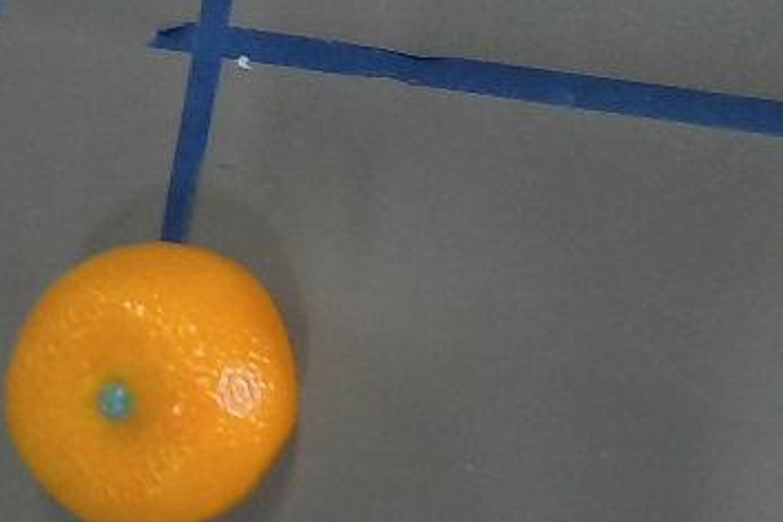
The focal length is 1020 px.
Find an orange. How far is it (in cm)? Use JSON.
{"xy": [149, 381], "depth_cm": 25.7}
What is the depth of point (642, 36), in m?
0.30
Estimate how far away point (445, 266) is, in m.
0.30
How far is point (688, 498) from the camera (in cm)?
29.0
